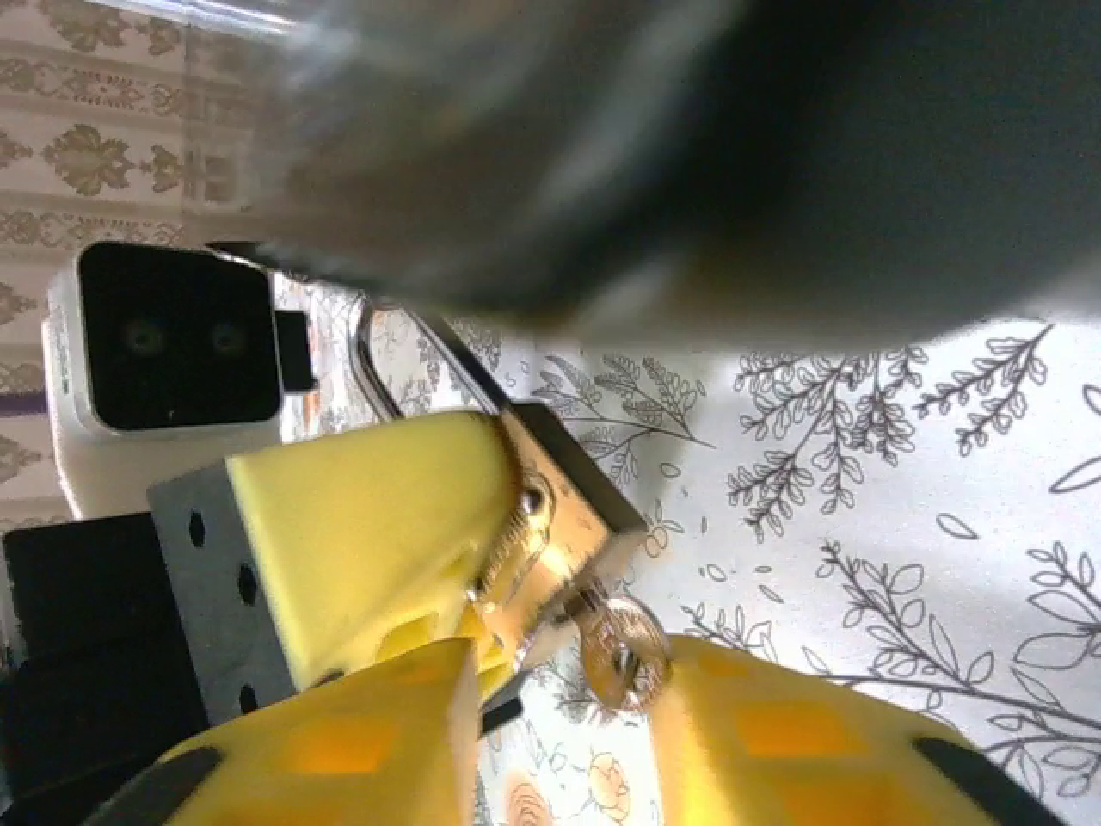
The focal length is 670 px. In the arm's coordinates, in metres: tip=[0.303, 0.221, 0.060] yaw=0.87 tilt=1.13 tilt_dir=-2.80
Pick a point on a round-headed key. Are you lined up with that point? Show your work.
Round-headed key: at (620, 663)
Going straight down, the gripper lands at: (799, 618)
Offset right in the picture ≈ 0.007 m, ignoring height (the point only appears left of the landing spot because of the viewpoint)
Offset up in the picture ≈ 0.002 m
Picture right, in the arm's axes = (cos(yaw), sin(yaw)) = (cos(0.87), sin(0.87)) = (0.645, 0.764)
Picture up, in the arm's axes = (-sin(yaw), cos(yaw)) = (-0.764, 0.645)
Move = offset right * picture right + offset up * picture up = 0.007 * (0.645, 0.764) + 0.002 * (-0.764, 0.645) = (0.003, 0.007) m
Target = tip + move = (0.303, 0.221) + (0.003, 0.007) = (0.306, 0.228) m
Distance to move = sqrt(0.003^2 + 0.007^2) = 0.008 m
Lined up (within 0.02 m)? 0.008 < 0.02, so yes
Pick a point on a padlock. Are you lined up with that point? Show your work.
Padlock: at (578, 517)
Going straight down, the gripper lands at: (799, 618)
Offset right in the picture ≈ 0.008 m, ignoring height (the point only appears left of the landing spot because of the viewpoint)
Offset up in the picture ≈ 0.022 m
Picture right, in the arm's axes = (cos(yaw), sin(yaw)) = (cos(0.87), sin(0.87)) = (0.645, 0.764)
Picture up, in the arm's axes = (-sin(yaw), cos(yaw)) = (-0.764, 0.645)
Move = offset right * picture right + offset up * picture up = 0.008 * (0.645, 0.764) + 0.022 * (-0.764, 0.645) = (-0.012, 0.020) m
Target = tip + move = (0.303, 0.221) + (-0.012, 0.020) = (0.291, 0.241) m
Distance to move = sqrt((-0.012)^2 + 0.020^2) = 0.023 m
Lined up (within 0.02 m)? 0.023 >= 0.02, so no
